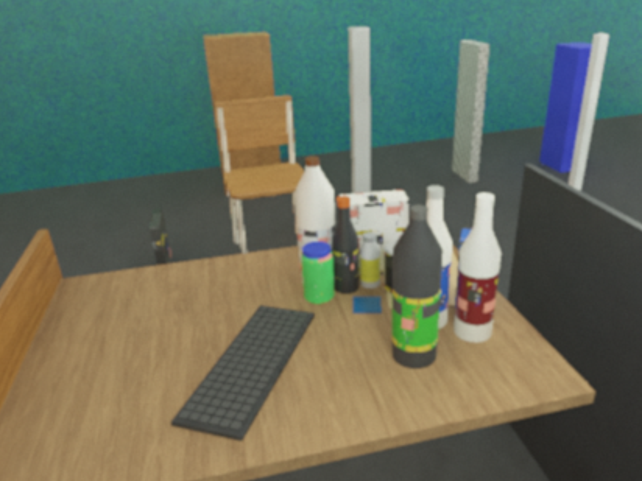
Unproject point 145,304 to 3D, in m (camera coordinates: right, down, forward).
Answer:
(-0.406, 0.149, 1.242)

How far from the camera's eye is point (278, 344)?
3.443ft

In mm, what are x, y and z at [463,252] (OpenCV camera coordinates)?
(272, 24, 989)

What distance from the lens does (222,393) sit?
36.84 inches

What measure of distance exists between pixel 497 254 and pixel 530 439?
1.027m

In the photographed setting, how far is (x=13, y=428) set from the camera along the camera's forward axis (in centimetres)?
91.3

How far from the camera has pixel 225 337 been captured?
1.111 m

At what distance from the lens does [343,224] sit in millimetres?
1167

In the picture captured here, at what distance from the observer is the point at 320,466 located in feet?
5.673

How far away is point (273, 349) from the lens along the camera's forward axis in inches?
40.83

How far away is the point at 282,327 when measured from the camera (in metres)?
1.100

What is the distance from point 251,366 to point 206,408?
120 mm

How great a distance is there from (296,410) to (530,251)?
962 mm

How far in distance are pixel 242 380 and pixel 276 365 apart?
0.071 meters

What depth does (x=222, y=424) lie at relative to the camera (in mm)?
870

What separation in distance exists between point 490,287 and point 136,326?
2.464ft

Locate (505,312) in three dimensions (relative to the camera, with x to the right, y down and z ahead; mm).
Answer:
(405, 158, 1134)

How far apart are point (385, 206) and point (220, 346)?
1.587 feet
